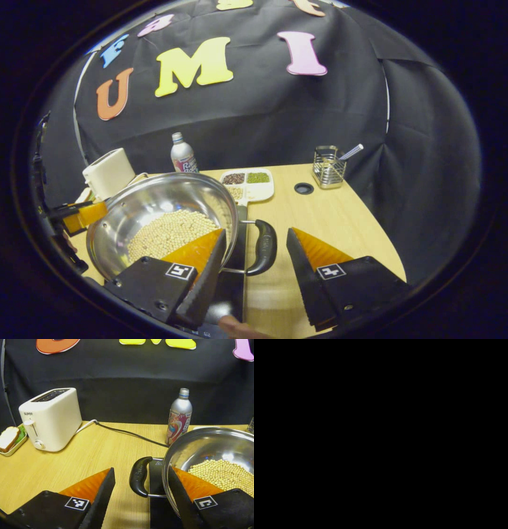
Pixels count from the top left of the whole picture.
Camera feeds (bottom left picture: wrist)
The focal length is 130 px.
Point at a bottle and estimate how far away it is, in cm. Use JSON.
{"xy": [180, 416], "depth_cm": 31.9}
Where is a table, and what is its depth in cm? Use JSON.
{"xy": [54, 470], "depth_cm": 23.9}
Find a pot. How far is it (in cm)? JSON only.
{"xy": [230, 458], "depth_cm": 22.4}
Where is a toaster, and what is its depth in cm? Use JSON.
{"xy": [51, 418], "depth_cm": 27.5}
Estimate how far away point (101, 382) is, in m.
0.527
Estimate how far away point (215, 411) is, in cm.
56.8
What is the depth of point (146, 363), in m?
0.511
